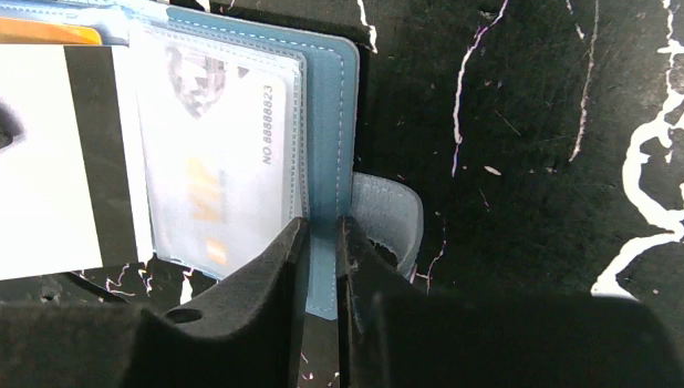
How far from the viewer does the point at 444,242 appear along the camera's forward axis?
0.143 meters

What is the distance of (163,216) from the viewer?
173 millimetres

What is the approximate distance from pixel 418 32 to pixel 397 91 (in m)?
0.016

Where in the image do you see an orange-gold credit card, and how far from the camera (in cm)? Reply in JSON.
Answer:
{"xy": [19, 28], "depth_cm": 14.0}

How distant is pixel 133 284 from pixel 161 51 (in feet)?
0.432

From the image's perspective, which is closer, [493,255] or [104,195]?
[493,255]

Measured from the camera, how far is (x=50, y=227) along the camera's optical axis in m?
0.162

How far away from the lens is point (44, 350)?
32 millimetres

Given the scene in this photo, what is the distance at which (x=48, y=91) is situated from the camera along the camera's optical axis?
0.141 meters

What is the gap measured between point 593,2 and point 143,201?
148 millimetres

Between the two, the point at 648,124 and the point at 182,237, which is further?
the point at 182,237

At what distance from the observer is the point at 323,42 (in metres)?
0.122

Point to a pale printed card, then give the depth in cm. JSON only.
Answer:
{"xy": [213, 155], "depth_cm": 15.0}

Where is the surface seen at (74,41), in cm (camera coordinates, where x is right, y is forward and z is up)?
(-7.9, 14.0, 4.5)

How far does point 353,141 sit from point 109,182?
0.087 meters

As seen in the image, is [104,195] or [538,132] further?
[104,195]

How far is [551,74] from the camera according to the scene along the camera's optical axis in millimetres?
107

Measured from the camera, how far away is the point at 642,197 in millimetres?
113

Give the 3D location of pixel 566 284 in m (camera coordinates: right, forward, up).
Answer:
(0.062, 0.133, -0.025)
